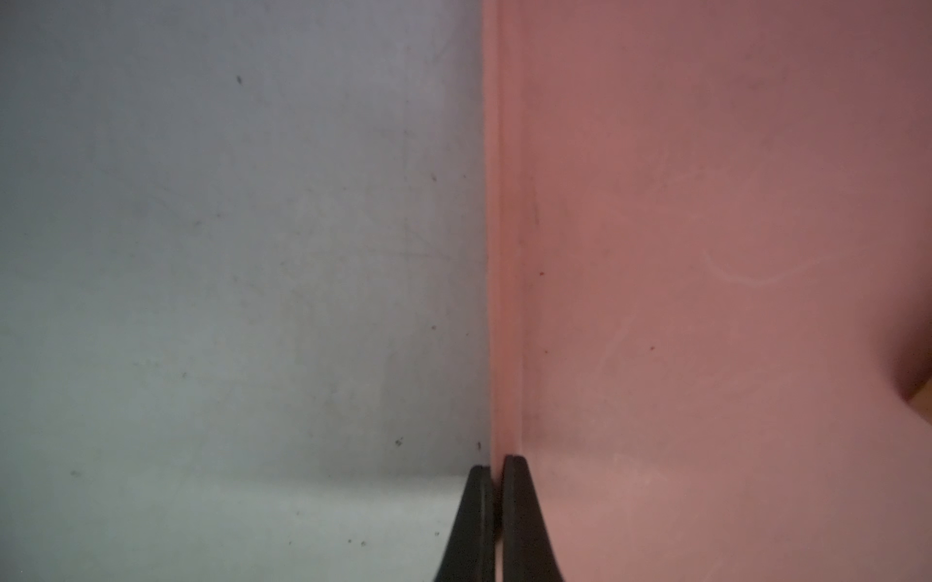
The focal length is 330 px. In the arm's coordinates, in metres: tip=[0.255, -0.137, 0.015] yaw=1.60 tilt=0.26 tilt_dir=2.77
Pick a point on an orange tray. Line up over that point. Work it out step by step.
Orange tray: pixel (710, 140)
Spot straight below the gripper: (471, 462)
Offset right in the picture ≈ 0.059 m
Offset up in the picture ≈ 0.085 m
Picture right, in the arm's axes = (cos(yaw), sin(yaw)) = (cos(1.60), sin(1.60)) = (-0.029, 1.000)
Picture up, in the arm's axes = (-sin(yaw), cos(yaw)) = (-1.000, -0.029)
Move = offset right × picture right + offset up × picture up = 0.059 × (-0.029, 1.000) + 0.085 × (-1.000, -0.029) = (-0.087, 0.057) m
New position = tip + move = (0.255, -0.137) + (-0.087, 0.057) = (0.168, -0.080) m
Length of the move = √((-0.087)² + 0.057²) = 0.104 m
Lined up before the move (within 0.02 m)? 0.104 ≥ 0.02, so no
